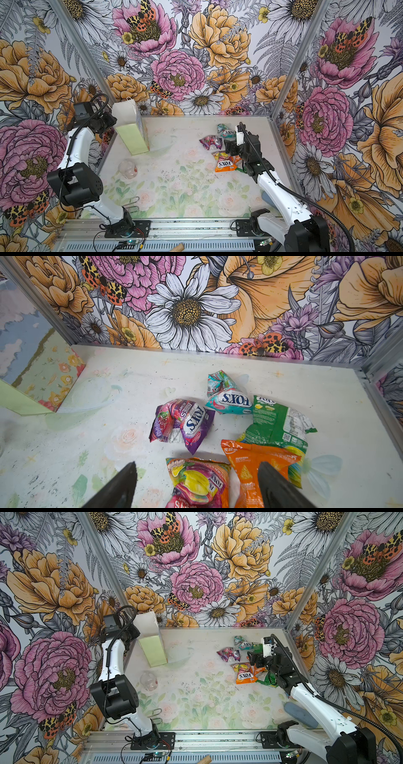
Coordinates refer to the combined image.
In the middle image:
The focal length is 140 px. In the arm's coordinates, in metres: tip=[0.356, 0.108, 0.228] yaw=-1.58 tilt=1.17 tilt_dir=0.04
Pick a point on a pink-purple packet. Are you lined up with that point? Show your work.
Pink-purple packet: at (185, 424)
Where the gripper would land, going straight down: (208, 497)
Error right in the picture ≈ -0.040 m
Error up in the picture ≈ 0.115 m
Picture right, in the arm's axes = (cos(yaw), sin(yaw)) = (cos(-1.58), sin(-1.58)) = (-0.009, -1.000)
Picture up, in the arm's axes = (-sin(yaw), cos(yaw)) = (1.000, -0.009)
Move = error right × picture right + error up × picture up = -0.040 × (-0.009, -1.000) + 0.115 × (1.000, -0.009) = (0.115, 0.039) m
Goal = tip + move = (0.356, 0.108) + (0.115, 0.039) = (0.471, 0.147) m
Length of the move = √(0.115² + 0.039²) = 0.121 m
Lined up (within 0.02 m)? 0.121 ≥ 0.02, so no
